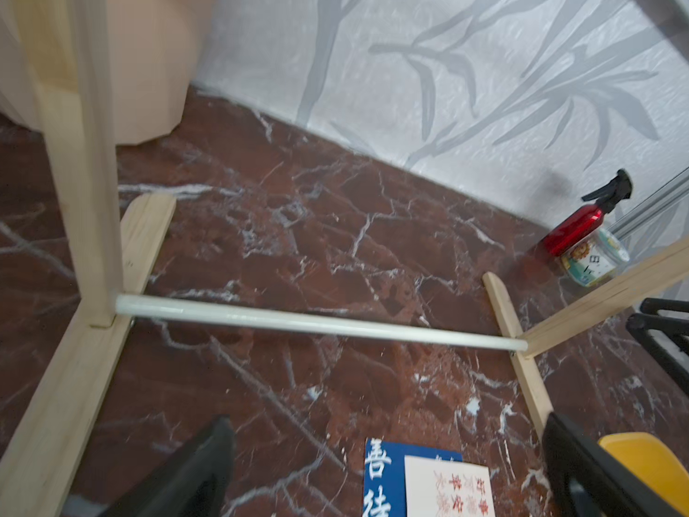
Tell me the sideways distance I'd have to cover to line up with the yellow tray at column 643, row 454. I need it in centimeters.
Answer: Right: 28.5 centimeters.
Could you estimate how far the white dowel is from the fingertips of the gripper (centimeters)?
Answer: 20.8 centimeters.
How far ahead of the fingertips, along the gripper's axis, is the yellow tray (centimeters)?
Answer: 15.3 centimeters.
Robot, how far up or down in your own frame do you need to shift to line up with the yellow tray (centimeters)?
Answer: Down: 25.8 centimeters.
